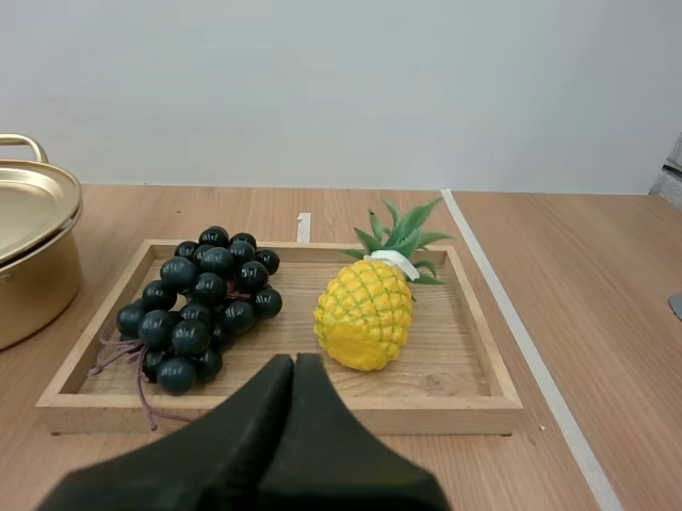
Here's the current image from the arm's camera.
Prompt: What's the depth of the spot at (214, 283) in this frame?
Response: 10.0 inches

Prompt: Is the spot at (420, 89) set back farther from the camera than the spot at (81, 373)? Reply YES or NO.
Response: YES

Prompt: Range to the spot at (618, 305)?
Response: 13.3 inches

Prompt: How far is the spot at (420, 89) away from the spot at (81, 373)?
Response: 15.1 inches

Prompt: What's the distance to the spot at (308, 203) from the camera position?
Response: 18.0 inches

